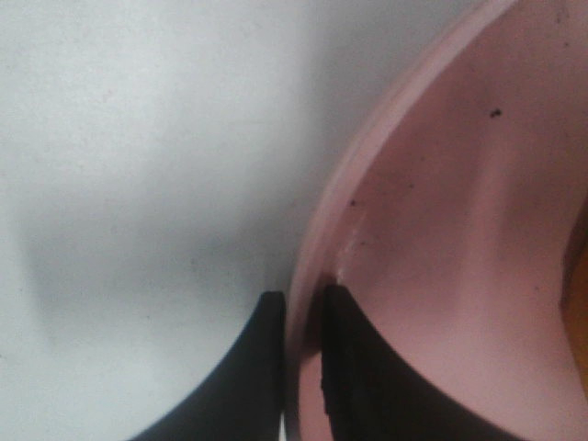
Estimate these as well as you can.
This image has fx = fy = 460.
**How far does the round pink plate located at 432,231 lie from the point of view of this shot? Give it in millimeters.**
119 millimeters

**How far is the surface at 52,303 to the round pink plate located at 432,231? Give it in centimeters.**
9.6 centimeters

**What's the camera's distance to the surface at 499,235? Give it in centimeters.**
12.2 centimeters

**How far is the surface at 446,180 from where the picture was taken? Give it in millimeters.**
114 millimeters

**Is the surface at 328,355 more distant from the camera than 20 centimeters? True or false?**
false

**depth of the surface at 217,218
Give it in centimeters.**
11.1 centimeters

